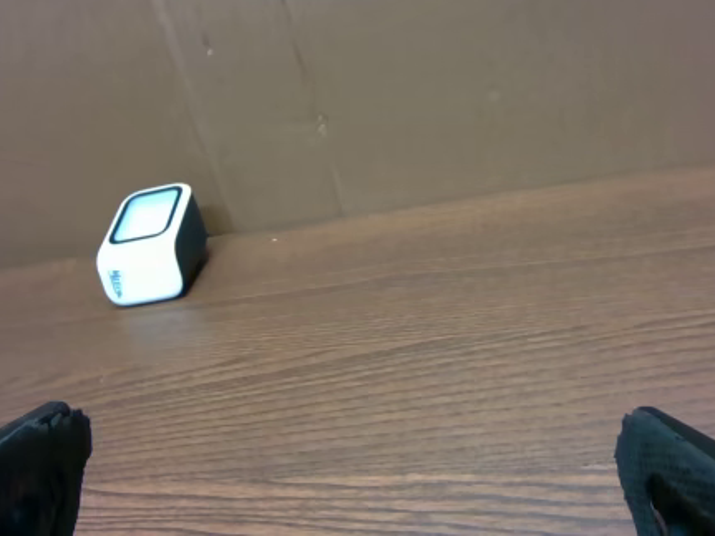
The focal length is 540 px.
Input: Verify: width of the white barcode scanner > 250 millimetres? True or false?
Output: False
